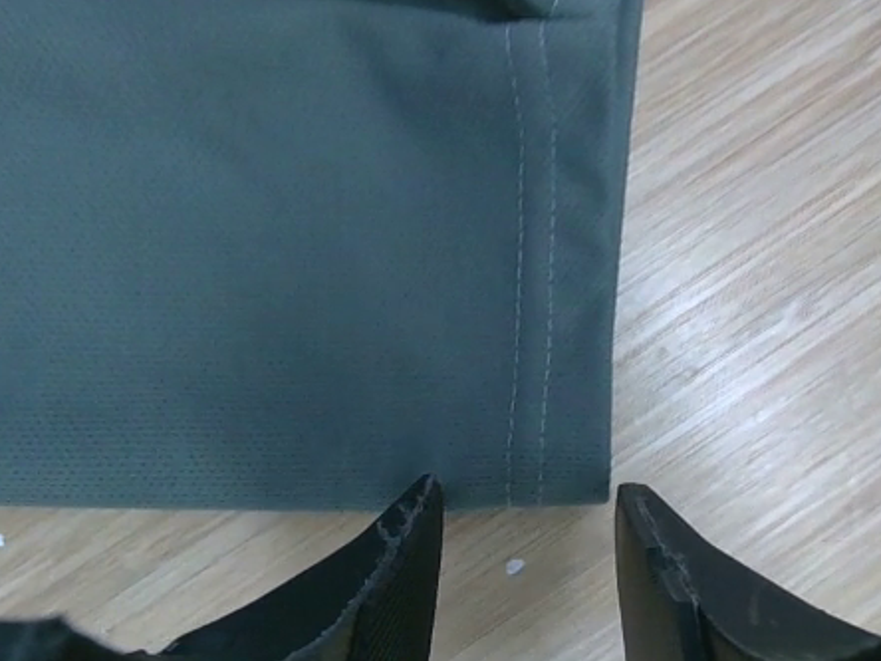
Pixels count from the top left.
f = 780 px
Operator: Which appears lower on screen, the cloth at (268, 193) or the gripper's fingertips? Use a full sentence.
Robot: In the picture, the gripper's fingertips appear lower than the cloth at (268, 193).
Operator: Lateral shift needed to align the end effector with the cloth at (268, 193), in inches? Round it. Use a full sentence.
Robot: Centering the tool tip on the cloth at (268, 193) calls for a sideways translation of 2 in to the left.
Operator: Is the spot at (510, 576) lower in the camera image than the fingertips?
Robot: Yes.
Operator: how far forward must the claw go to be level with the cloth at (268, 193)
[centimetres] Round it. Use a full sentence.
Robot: For the fingertips to be even with the cloth at (268, 193), the arm must advance 5 cm.
